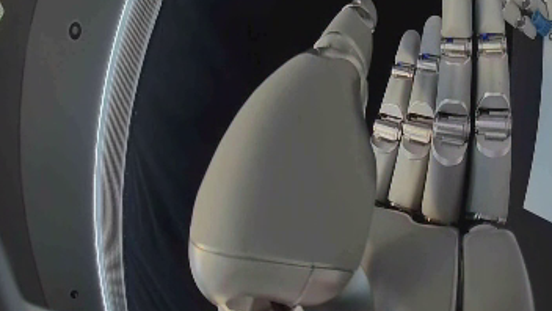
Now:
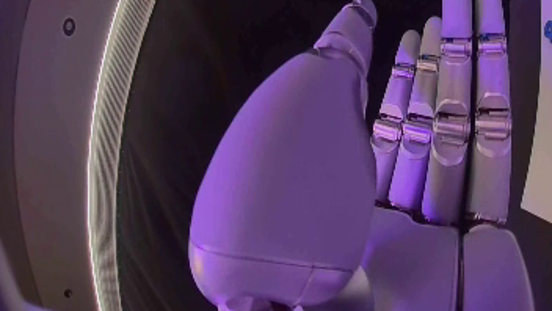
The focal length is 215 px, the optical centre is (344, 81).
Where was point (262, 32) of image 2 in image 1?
[266, 35]
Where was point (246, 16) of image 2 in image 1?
[251, 19]
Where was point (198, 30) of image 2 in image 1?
[202, 33]
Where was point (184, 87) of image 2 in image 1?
[188, 89]
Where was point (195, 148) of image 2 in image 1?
[200, 149]
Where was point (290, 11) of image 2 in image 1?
[294, 15]
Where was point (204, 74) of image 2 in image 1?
[209, 77]
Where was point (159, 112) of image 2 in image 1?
[163, 114]
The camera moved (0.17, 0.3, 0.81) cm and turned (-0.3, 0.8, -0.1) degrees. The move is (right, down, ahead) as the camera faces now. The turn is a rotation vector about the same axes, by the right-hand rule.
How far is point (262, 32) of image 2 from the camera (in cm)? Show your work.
In image 1: (266, 35)
Lens distortion: too large to triangulate
Depth by eye: about 68.2 cm
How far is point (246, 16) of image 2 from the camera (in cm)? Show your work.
In image 1: (251, 19)
Lens distortion: too large to triangulate
Depth by eye: about 70.8 cm
